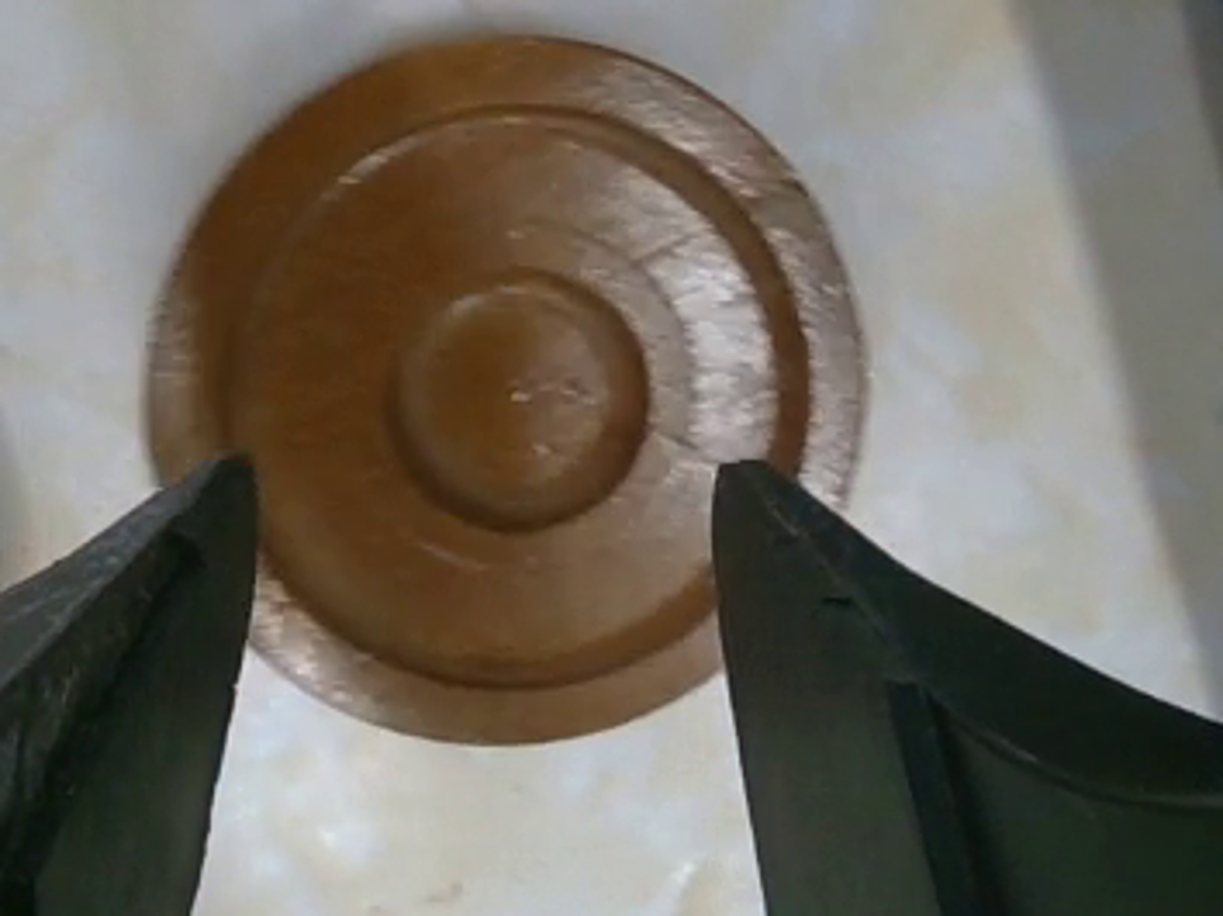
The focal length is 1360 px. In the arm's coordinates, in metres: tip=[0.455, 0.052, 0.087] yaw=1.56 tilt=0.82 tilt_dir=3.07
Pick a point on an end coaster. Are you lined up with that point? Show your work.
End coaster: at (516, 395)
Going straight down, the gripper lands at: (459, 414)
Offset right in the picture ≈ 0.009 m
Offset up in the picture ≈ 0.002 m
Picture right, in the arm's axes = (cos(yaw), sin(yaw)) = (cos(1.56), sin(1.56)) = (0.011, 1.000)
Picture up, in the arm's axes = (-sin(yaw), cos(yaw)) = (-1.000, 0.011)
Move = offset right × picture right + offset up × picture up = 0.009 × (0.011, 1.000) + 0.002 × (-1.000, 0.011) = (-0.002, 0.009) m
New position = tip + move = (0.455, 0.052) + (-0.002, 0.009) = (0.453, 0.061) m
Distance to move = √((-0.002)² + 0.009²) = 0.009 m
Lined up (within 0.02 m)? 0.009 < 0.02, so yes
